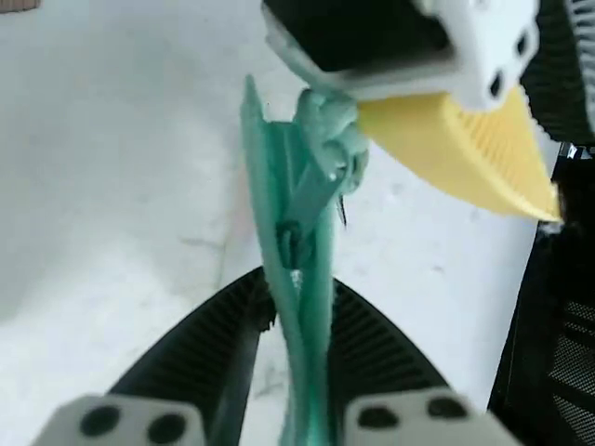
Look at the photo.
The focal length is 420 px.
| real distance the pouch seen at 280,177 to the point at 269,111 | 7.2 inches. |
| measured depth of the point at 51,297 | 9.3 inches. |
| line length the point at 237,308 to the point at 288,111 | 7.9 inches. |
